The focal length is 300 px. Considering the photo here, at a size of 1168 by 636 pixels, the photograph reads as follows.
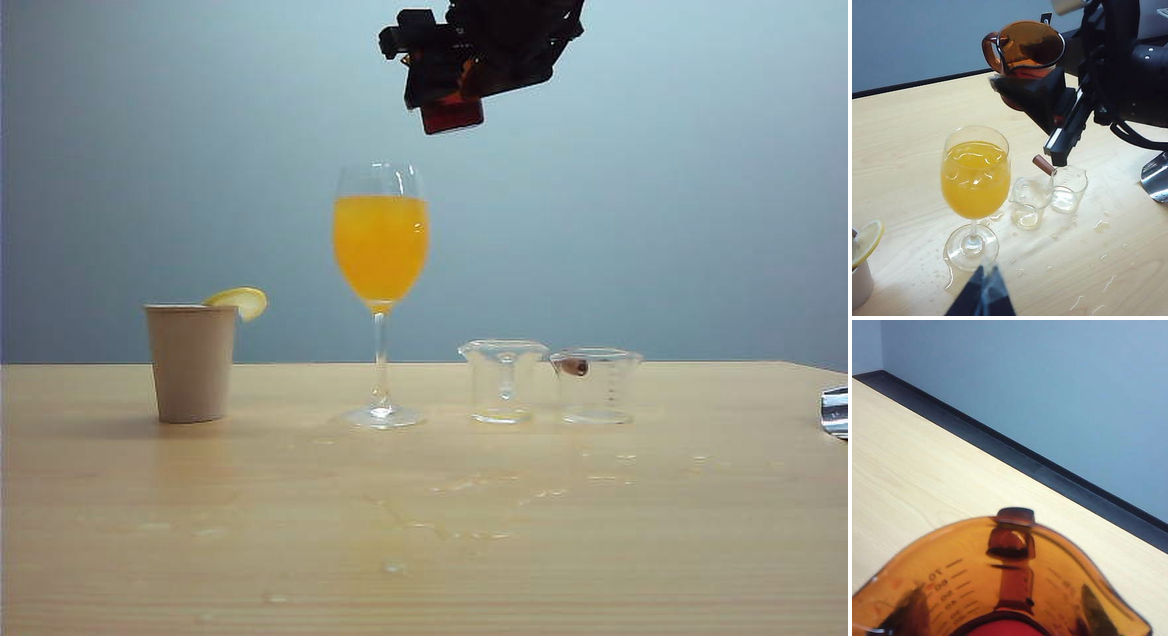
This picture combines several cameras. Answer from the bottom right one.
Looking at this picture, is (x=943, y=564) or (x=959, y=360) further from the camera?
(x=959, y=360)

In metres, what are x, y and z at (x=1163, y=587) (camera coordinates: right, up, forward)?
(0.239, -0.169, 0.453)

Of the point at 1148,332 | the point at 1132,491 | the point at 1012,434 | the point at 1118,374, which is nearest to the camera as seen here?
the point at 1148,332

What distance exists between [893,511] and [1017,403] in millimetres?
1484

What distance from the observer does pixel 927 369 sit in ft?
6.900

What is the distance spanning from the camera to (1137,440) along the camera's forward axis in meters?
1.567

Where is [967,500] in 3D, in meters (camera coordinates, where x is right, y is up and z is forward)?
(-0.072, -0.039, 0.516)

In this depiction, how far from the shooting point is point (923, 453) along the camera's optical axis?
1.954ft

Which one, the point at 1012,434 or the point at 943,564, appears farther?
the point at 1012,434

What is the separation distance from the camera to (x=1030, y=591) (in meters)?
0.097

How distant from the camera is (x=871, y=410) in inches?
26.54

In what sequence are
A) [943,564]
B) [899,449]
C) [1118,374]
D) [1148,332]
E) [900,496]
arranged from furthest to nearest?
[1118,374] → [1148,332] → [899,449] → [900,496] → [943,564]

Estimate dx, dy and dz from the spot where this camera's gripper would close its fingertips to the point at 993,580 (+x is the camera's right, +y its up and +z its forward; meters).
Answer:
(-0.003, 0.004, 0.001)

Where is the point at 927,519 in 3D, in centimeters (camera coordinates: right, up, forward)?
(-12.6, -6.4, 46.8)

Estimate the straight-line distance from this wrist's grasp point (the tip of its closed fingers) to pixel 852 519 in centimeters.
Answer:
41.1

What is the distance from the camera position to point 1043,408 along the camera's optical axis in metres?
1.763

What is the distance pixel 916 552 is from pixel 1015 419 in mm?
1873

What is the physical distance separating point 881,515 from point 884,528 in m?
0.027

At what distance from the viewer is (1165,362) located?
4.263 feet

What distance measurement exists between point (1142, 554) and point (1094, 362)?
3.975 feet

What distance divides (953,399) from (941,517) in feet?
5.815

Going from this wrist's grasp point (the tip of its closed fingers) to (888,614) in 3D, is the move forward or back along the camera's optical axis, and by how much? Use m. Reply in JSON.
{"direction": "back", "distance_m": 0.022}

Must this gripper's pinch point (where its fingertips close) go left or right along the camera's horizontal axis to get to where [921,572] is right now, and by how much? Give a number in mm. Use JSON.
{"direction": "left", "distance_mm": 21}

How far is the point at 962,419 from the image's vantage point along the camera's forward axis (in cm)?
218.2

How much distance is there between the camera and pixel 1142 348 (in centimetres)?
131.9

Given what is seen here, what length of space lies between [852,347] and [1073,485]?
1.742 m

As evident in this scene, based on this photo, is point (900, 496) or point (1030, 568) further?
point (900, 496)
